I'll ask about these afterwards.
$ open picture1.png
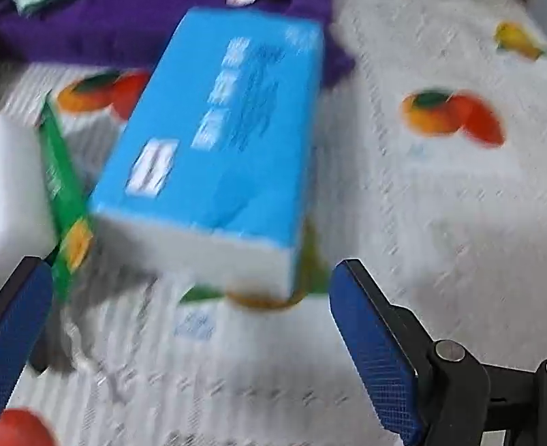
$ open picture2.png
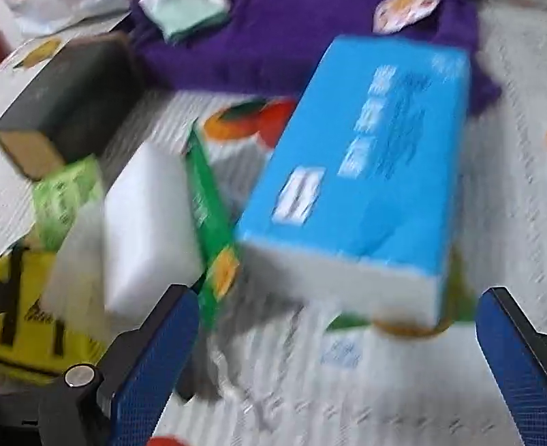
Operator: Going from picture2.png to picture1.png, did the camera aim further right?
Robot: Yes.
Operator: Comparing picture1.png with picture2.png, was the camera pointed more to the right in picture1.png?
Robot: Yes.
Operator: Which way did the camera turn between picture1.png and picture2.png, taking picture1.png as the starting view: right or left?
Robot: Left.
